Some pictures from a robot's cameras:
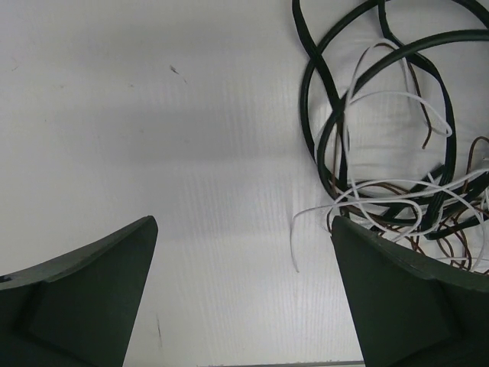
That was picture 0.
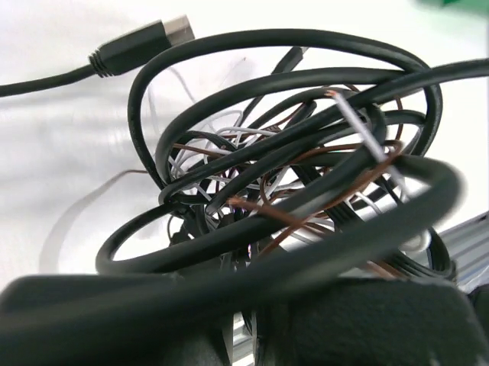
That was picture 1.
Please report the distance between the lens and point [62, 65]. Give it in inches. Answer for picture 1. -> 8.9
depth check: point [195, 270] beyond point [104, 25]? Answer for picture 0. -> yes
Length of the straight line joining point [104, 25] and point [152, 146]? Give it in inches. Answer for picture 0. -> 3.4
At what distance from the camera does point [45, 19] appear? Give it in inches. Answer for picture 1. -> 8.6
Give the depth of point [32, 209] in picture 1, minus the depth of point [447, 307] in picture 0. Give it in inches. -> 6.2
